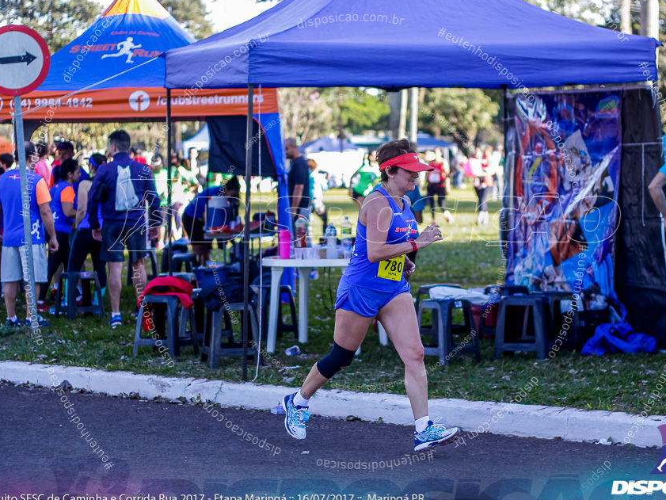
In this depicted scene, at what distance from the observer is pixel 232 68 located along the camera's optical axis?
7.47 metres

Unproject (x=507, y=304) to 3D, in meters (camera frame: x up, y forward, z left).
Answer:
(-0.48, 8.22, -1.52)

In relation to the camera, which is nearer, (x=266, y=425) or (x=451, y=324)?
(x=266, y=425)

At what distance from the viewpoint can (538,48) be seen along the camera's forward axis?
296 inches

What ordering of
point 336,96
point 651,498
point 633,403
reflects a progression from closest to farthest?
point 651,498
point 633,403
point 336,96

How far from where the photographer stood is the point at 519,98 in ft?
32.0

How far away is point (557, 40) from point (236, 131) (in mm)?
5573

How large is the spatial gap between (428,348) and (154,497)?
3626mm

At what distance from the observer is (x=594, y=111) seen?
892cm

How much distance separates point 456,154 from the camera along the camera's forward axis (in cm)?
6160

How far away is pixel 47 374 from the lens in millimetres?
7790

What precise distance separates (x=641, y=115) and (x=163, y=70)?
22.9ft

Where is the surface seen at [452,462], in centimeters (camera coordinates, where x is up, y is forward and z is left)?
(-122, 544, -69)

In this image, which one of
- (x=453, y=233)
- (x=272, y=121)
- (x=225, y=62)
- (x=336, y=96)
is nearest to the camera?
(x=225, y=62)

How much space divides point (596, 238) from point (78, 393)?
488 centimetres

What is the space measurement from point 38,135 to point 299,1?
28.2 ft

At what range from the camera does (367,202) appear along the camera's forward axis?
5.46m

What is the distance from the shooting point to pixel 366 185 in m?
14.3

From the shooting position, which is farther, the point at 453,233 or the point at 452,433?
the point at 453,233

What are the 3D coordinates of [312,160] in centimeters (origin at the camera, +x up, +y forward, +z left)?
(218, 2296, 50)

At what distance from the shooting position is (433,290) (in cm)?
861

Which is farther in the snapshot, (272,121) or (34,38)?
(272,121)

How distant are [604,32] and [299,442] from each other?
14.1ft
